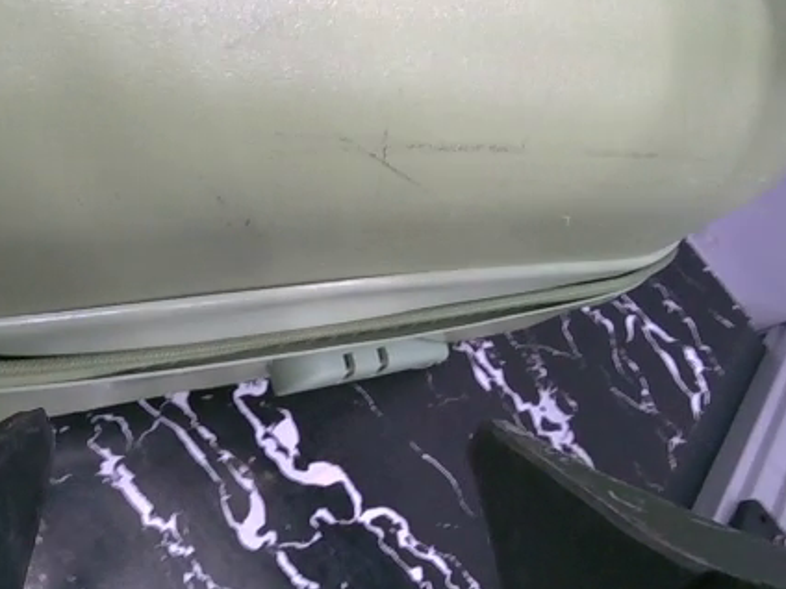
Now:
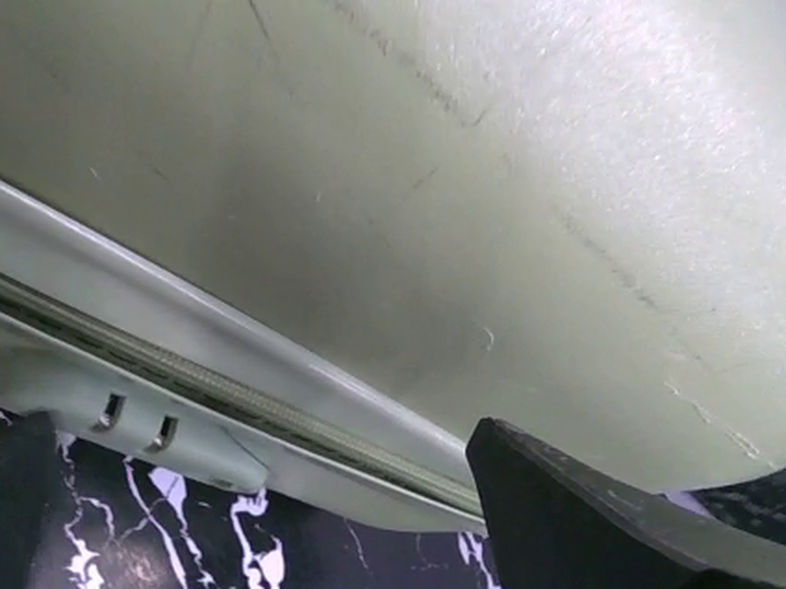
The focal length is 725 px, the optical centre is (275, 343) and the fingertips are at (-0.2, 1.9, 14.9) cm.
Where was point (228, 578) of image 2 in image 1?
[247, 451]
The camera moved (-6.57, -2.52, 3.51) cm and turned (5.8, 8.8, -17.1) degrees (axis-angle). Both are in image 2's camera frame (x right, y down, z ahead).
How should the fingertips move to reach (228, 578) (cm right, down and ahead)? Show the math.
In image 1: (247, 451)
Lens distortion: small
Corrected for the turn = (247, 451) rotated by (-5.8, -8.8, 17.1) degrees = (90, 499)
Disparity in x = 90 − 228 = -138 px
Pixels from centre = 90 − 275 = -185 px
Depth = (focal length × move right − pixels from centre × move ahead) / disparity = (725 × (-6.57) − (-185) × 3.51) / (-138) = (-4763.25 − (-649.35)) / (-138) = -4113.9 / (-138) = 29.8 cm
Right of the camera = (x − centre x) × depth / focal length = (228 − 275) × 29.8 / 725 = -1.9 cm
Down from the camera = (y − centre y) × depth / focal length = (578 − 343) × 29.8 / 725 = 9.7 cm
Offset = (right, down, depth) − fingertips = (-1.9, 9.7, 29.8) − (-0.2, 1.9, 14.9) = (-1.7, 7.8, 14.9) cm
Between the fingers? no
